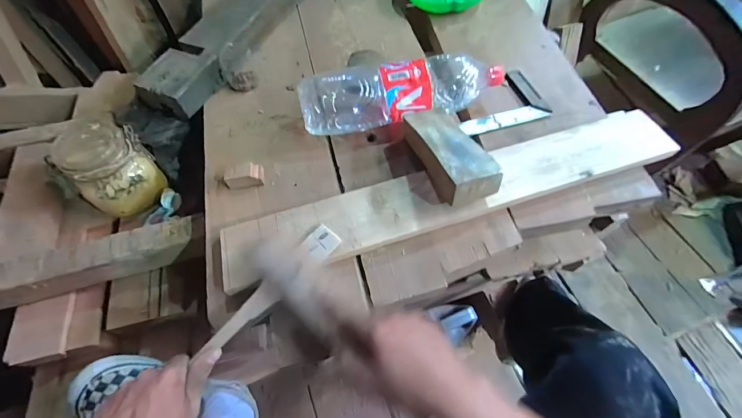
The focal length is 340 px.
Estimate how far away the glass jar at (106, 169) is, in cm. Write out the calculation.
Opposite edges: (70, 126), (153, 206)
Real size ~ 18.6 cm
Size in pixels = sqrt((153 - 70)**2 + (206 - 126)**2) = 115 px
Depth = focal length * real size / size in pixels = 340 * 18.6 / 115 = 55.0 cm
